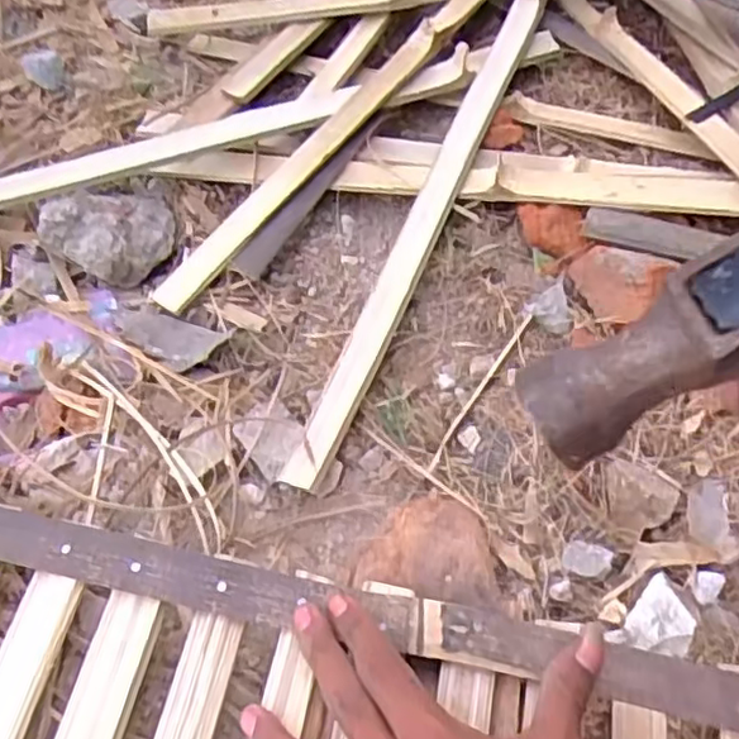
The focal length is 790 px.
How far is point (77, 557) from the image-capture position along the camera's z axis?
40.1cm

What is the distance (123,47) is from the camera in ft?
2.315

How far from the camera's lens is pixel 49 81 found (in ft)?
2.232

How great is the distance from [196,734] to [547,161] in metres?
0.436

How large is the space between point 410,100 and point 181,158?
0.595 feet

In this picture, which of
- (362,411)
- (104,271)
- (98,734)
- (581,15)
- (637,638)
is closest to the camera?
(98,734)

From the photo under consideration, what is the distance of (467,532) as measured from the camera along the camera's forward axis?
0.423 metres

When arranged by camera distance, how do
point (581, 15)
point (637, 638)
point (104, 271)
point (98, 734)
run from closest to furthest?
point (98, 734), point (637, 638), point (104, 271), point (581, 15)

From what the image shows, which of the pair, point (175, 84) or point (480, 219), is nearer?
point (480, 219)

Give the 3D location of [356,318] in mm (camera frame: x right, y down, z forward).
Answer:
(-9, -35, 545)

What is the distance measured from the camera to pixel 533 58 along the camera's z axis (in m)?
0.637

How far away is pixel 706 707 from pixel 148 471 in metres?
0.326

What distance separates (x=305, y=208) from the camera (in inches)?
23.08

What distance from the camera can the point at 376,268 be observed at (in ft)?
1.879

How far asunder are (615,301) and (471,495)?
16.0 centimetres

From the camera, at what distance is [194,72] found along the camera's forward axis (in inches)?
27.09

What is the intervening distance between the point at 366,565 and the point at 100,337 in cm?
24.2

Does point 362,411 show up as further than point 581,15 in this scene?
No

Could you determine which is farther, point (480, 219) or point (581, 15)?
point (581, 15)

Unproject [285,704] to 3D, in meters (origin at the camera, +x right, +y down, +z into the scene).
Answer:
(-0.039, 0.157, 0.372)

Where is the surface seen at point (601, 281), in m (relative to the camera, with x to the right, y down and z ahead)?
(0.153, -0.058, 0.522)

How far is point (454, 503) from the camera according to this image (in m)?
0.439

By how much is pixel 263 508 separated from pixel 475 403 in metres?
0.147
